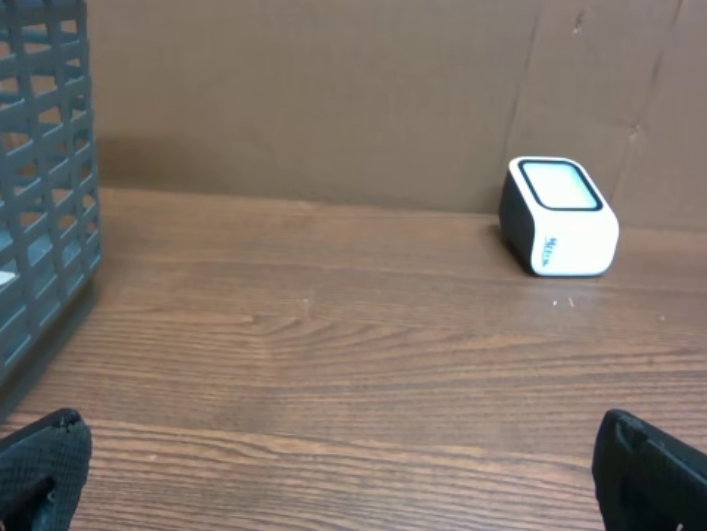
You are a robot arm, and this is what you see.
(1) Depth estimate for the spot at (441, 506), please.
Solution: ~10.6 inches
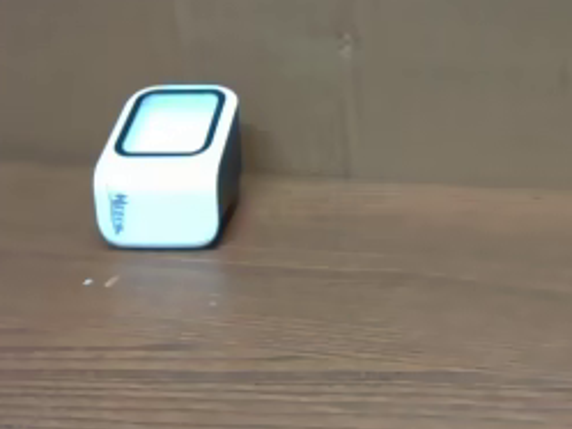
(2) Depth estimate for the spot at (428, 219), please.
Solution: ~22.2 inches
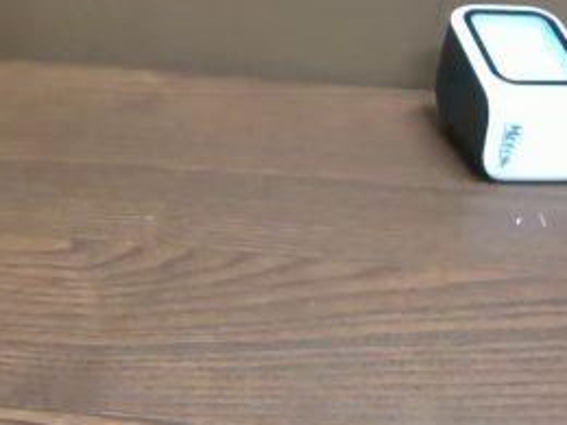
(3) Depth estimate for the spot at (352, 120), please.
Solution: ~22.2 inches
